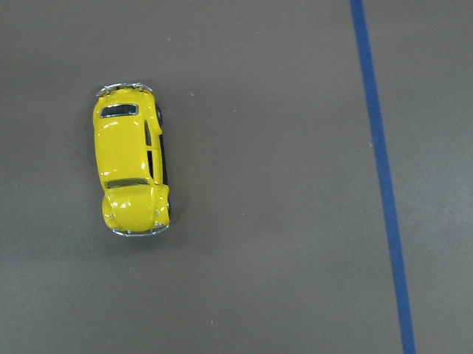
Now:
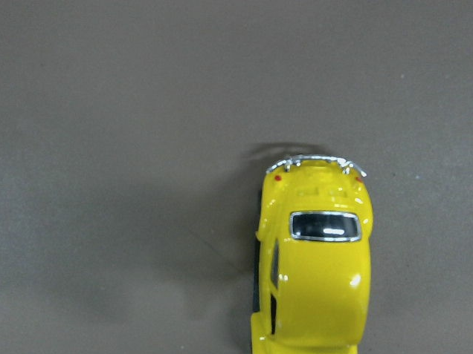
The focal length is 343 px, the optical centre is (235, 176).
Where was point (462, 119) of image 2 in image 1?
[211, 60]
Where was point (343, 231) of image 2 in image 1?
[127, 111]
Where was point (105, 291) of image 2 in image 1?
[14, 189]
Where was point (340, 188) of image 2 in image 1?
[131, 94]
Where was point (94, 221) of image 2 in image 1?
[6, 143]
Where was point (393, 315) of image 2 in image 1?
[199, 187]
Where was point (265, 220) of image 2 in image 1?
[94, 117]
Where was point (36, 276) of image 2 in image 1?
out of view
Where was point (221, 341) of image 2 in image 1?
[92, 218]
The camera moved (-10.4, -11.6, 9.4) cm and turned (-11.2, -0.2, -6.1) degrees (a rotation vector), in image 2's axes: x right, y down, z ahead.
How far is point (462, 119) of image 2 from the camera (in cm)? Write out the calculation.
Match in image 1: (211, 60)
Lens distortion: small
With the camera's turn undone = (211, 60) rotated by (11.2, 0.2, 6.1) degrees = (227, -23)
Parallax in x = 227 - 462 = -235 px
Pixels from centre = 227 - 235 = -8 px
Depth = (focal length * move right - pixels from centre * move ahead) / parallax = (343 * (-10.4) - (-8) * 9.4) / (-235) = (-3567.2 - (-75.2)) / (-235) = -3492 / (-235) = 14.9 cm
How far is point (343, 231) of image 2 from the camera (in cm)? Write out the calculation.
Match in image 1: (127, 111)
Lens distortion: small
With the camera's turn undone = (127, 111) rotated by (11.2, 0.2, 6.1) degrees = (133, 26)
Parallax in x = 133 - 343 = -210 px
Pixels from centre = 133 - 235 = -102 px
Depth = (focal length * move right - pixels from centre * move ahead) / parallax = (343 * (-10.4) - (-102) * 9.4) / (-210) = (-3567.2 - (-958.8)) / (-210) = -2608.4 / (-210) = 12.4 cm
